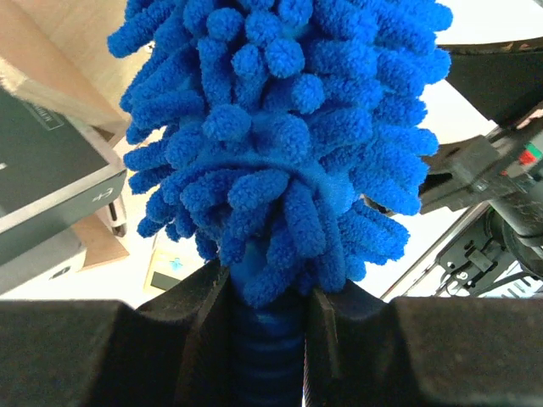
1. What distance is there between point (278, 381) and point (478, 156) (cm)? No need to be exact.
Approximately 12 centimetres.
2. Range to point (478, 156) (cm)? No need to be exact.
Somewhere near 14 centimetres.
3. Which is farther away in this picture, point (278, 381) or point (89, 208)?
The farther one is point (89, 208).
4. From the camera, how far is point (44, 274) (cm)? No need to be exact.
Approximately 20 centimetres.
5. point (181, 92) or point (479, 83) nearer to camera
Point (181, 92) is closer.
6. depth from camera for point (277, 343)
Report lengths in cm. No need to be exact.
Roughly 10 centimetres from the viewpoint.
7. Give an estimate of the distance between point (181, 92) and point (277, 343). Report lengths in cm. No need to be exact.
About 8 centimetres apart.
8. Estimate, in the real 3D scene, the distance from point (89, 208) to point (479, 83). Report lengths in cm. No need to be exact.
I'd say 28 centimetres.
